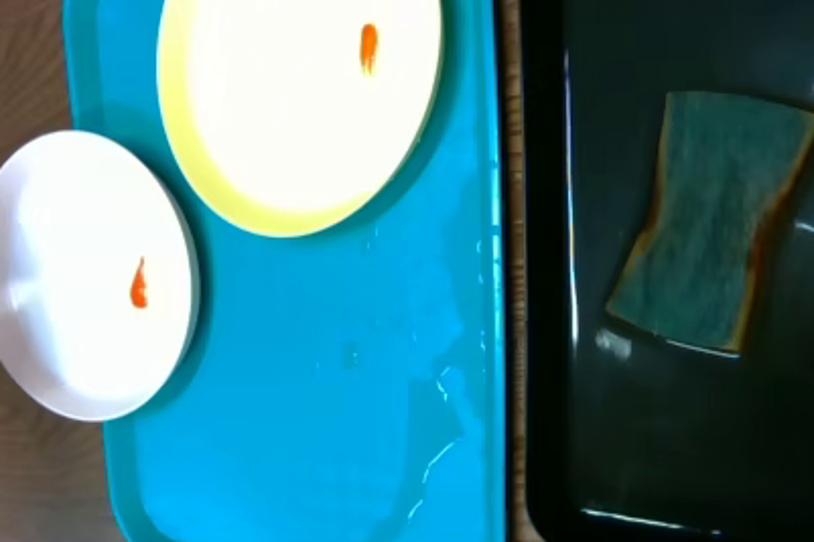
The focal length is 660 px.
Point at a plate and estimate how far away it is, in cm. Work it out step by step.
Location: (82, 228)
Edge pixels: (85, 132), (85, 419)
Apparent span = 419 - 132 = 287 px
Actual span ~ 19.0 cm
Distance = focal length * actual span / apparent span = 660 * 19.0 / 287 = 43.7 cm
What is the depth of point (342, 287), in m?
0.364
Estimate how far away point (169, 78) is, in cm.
38.2
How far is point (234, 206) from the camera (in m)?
0.378
